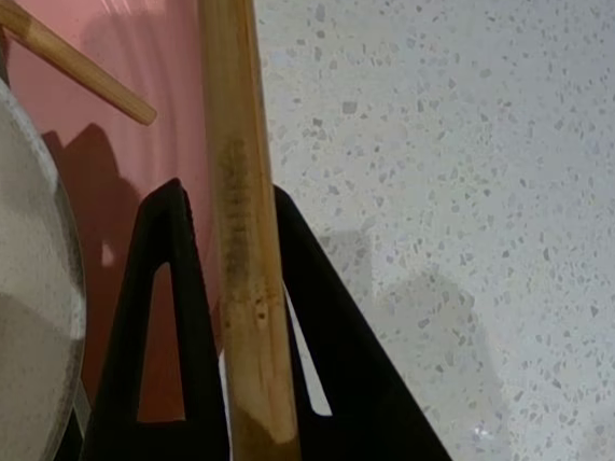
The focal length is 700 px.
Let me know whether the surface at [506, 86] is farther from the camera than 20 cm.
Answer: Yes.
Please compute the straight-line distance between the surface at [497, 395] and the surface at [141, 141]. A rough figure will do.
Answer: 15 cm
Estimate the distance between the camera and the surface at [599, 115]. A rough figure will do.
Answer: 29 cm, roughly.
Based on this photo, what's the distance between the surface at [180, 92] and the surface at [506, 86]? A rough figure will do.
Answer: Estimated: 13 cm.
